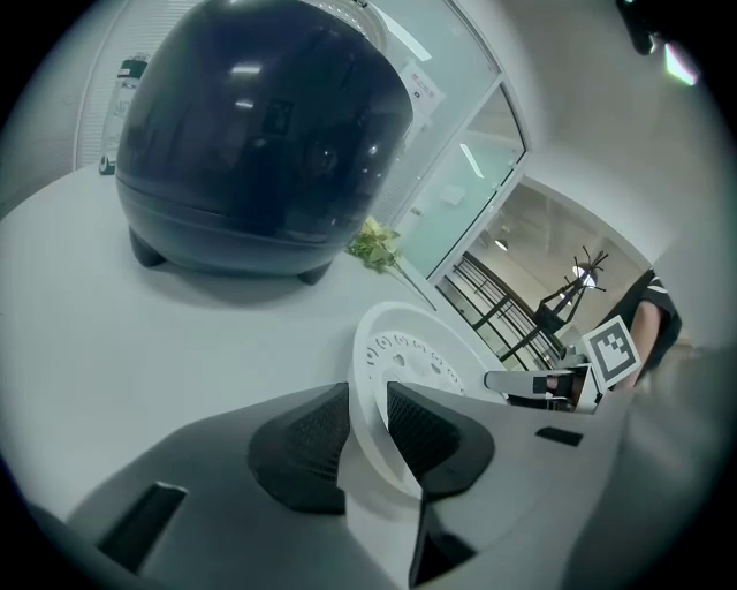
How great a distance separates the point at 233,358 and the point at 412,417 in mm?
125

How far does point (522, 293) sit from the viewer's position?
12.735 ft

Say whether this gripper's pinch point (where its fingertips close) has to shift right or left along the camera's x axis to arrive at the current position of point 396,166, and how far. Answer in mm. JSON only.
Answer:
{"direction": "right", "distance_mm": 191}

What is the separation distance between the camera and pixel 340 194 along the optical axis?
11.6 centimetres

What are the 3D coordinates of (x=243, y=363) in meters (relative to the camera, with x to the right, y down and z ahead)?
(-0.089, 0.048, 0.107)

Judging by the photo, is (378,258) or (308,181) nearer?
(308,181)

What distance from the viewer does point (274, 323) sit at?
14.7cm

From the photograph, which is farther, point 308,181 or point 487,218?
point 487,218

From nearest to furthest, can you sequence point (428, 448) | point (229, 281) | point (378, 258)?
point (428, 448) < point (229, 281) < point (378, 258)

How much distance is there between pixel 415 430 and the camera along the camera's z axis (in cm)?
7.6

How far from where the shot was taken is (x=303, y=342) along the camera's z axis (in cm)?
15.0

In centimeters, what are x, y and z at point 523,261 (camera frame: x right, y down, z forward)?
(435.8, -99.8, 381.0)

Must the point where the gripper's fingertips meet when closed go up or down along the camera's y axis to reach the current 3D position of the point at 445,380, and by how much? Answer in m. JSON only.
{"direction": "down", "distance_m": 0.051}

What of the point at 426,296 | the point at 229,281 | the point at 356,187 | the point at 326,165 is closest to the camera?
the point at 326,165

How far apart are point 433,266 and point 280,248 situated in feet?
6.69

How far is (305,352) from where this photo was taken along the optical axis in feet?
0.47

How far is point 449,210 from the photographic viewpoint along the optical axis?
175.8cm

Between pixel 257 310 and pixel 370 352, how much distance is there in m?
0.11

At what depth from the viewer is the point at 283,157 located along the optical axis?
74 mm

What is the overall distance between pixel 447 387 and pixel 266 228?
239mm

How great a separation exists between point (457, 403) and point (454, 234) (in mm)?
2058

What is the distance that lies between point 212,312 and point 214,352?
37mm

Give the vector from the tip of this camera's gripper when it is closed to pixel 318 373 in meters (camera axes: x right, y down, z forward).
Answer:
(-0.047, 0.011, 0.025)

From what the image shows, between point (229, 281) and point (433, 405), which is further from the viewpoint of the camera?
point (229, 281)

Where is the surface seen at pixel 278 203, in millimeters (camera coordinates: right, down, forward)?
(-53, -57, 91)

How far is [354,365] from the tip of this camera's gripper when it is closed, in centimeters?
1.8

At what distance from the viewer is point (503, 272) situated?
4243 mm
